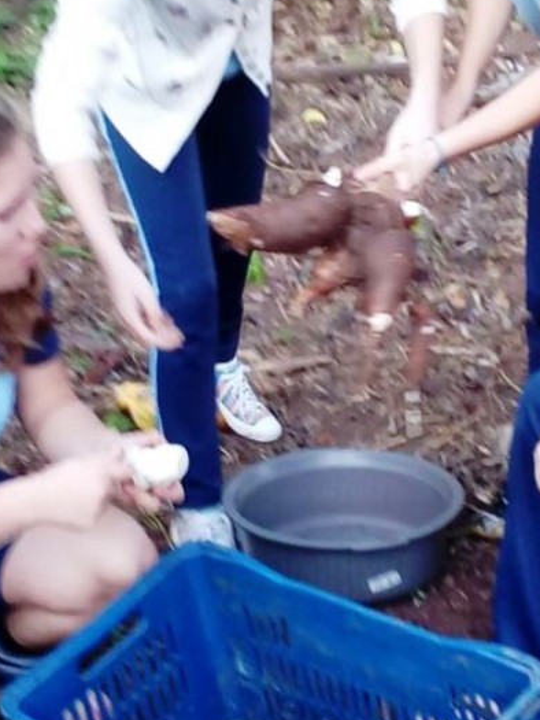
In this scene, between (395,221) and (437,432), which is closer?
(395,221)

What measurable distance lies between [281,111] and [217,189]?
1.72m

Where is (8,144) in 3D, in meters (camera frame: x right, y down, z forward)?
(-0.32, -0.26, 1.94)

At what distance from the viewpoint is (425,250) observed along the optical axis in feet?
12.5

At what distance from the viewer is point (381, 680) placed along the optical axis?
2.22 meters

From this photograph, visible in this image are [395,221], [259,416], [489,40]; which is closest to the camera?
[395,221]

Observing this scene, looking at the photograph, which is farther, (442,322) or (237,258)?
(442,322)

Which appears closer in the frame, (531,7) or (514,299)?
(531,7)

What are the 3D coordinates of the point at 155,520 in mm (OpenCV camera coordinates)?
(-213, 299, 2949)

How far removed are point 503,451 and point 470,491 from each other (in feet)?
0.46

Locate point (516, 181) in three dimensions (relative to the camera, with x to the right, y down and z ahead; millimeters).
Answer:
(625, -452, 4052)

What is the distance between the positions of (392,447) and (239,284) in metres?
0.50

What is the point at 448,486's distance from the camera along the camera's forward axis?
277 cm

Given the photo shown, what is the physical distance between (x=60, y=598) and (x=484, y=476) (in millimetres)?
1011

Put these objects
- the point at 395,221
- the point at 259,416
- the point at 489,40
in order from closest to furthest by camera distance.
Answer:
the point at 395,221 → the point at 489,40 → the point at 259,416

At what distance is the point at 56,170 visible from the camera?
7.53ft

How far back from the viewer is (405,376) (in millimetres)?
3340

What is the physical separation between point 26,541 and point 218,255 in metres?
0.69

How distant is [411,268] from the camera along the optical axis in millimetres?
2224

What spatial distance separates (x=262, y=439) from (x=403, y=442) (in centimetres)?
28

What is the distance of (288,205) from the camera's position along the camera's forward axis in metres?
2.24

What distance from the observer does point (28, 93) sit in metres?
4.41

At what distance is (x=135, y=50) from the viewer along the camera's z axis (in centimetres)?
237
